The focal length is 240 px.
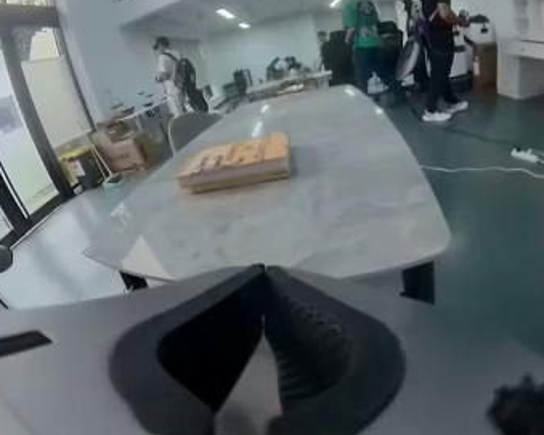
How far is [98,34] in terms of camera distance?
100.01 inches

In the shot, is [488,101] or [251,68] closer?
[488,101]

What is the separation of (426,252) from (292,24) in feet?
21.748

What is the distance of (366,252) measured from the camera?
0.924ft

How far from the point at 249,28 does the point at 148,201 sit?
6456mm

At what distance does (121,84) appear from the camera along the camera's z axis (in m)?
3.171

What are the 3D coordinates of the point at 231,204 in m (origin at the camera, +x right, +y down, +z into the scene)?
(-0.073, -0.022, 0.438)

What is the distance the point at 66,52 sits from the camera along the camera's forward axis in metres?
2.294

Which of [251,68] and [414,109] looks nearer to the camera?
[414,109]

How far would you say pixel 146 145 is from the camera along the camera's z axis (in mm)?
3003

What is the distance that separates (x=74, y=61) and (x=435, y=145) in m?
4.657

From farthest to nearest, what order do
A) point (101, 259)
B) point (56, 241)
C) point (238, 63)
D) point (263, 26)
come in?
1. point (238, 63)
2. point (263, 26)
3. point (56, 241)
4. point (101, 259)

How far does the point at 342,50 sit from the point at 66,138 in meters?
4.250

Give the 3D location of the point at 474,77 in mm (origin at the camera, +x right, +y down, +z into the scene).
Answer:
(2974, -1787, 2446)

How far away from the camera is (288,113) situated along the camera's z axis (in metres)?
0.869

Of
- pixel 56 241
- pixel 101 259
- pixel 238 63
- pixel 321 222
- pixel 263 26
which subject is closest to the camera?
pixel 321 222

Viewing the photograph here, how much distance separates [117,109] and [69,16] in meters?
1.625

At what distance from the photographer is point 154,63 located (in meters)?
3.948

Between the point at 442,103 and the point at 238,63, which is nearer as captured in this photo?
the point at 442,103

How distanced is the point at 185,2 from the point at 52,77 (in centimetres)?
265.7

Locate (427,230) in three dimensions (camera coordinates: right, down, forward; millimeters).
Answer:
(192, 25, 277)

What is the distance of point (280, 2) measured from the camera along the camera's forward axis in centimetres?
402.3

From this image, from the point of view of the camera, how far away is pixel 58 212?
2.459 m
